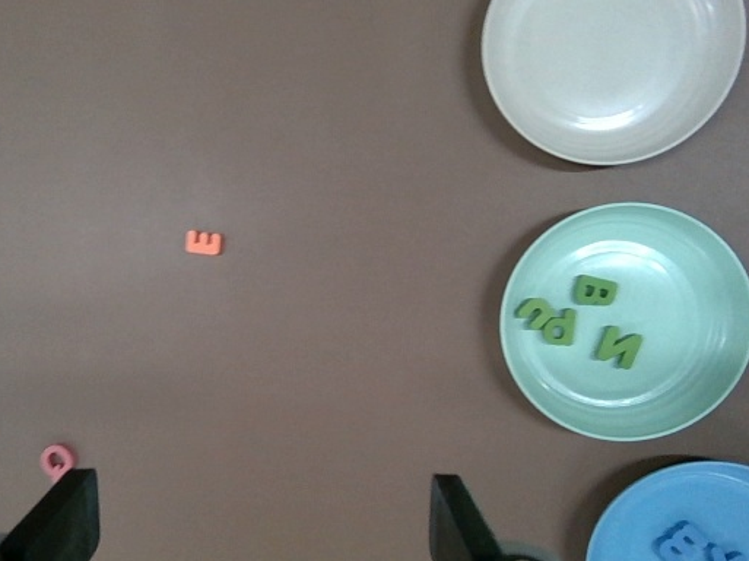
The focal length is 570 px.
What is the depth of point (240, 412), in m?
0.54
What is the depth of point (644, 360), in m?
0.48
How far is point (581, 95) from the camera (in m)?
0.48
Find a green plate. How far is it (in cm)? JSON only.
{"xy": [684, 295], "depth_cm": 47.3}
